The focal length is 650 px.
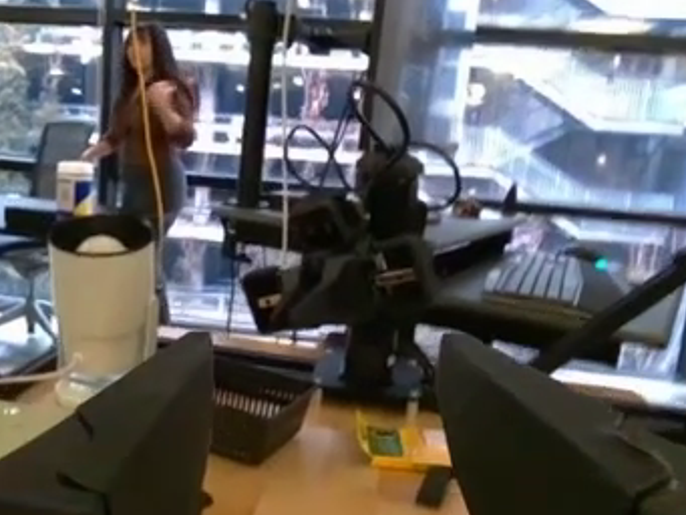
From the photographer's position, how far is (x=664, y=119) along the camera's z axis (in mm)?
3432

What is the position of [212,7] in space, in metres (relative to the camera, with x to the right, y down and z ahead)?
(-0.683, -1.303, 3.306)

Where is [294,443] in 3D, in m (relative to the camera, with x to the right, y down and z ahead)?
(-0.049, 0.181, 0.634)

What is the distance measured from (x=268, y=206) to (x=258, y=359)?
0.522 m

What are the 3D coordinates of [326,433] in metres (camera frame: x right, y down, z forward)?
(-0.018, 0.179, 0.669)

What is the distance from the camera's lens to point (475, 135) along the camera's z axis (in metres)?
3.478

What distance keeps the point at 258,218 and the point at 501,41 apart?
258.1cm

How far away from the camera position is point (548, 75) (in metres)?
3.417

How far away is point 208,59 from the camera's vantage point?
10.784 feet

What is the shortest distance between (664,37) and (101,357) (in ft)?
11.377

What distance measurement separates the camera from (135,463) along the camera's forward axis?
0.063 metres

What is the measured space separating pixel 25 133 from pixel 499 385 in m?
3.841

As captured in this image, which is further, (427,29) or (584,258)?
(584,258)

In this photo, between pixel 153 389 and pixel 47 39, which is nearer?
pixel 153 389

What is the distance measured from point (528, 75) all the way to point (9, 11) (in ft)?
9.092

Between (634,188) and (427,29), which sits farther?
(634,188)

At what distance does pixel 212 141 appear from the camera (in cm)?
332.4

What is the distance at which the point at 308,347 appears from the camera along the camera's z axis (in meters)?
0.889

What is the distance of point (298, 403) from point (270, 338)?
0.300 meters

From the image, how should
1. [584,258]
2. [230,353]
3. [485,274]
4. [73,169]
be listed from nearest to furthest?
[230,353] → [485,274] → [584,258] → [73,169]

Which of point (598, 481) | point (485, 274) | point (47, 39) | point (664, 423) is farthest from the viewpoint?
point (47, 39)

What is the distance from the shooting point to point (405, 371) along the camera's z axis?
30.89 inches

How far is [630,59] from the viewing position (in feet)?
11.124
